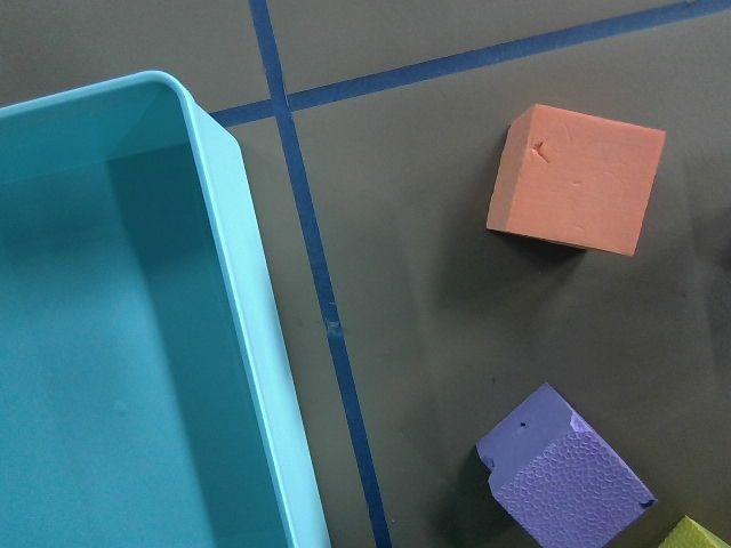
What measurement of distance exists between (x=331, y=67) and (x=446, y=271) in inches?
5.29

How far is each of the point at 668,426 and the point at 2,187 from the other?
1.403 ft

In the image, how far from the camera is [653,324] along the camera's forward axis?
315 mm

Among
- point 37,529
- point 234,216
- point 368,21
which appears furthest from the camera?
point 37,529

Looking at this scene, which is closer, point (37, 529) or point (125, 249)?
point (125, 249)

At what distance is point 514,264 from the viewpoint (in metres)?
0.314

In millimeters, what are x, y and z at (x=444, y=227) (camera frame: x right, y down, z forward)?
(46, -29, 312)

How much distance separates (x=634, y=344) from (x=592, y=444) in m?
0.084

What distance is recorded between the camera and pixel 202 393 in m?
0.329

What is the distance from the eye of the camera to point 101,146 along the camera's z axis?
0.932 feet

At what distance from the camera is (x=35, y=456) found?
339 mm

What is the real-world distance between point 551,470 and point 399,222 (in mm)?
156

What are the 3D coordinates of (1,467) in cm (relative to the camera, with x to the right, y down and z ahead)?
(-23.5, 12.3, 34.1)

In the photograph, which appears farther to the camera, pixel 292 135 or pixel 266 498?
pixel 266 498

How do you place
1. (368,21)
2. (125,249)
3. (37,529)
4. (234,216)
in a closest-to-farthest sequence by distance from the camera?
1. (234,216)
2. (368,21)
3. (125,249)
4. (37,529)

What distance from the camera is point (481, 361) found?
322 mm

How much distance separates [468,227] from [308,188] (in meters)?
0.097

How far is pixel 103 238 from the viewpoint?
0.319 m

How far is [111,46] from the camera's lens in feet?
1.005

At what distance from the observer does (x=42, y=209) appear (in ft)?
1.045

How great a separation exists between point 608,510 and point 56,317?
13.05 inches

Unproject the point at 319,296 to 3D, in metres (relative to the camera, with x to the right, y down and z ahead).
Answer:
(-0.028, 0.012, 0.321)

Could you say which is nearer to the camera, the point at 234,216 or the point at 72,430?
the point at 234,216
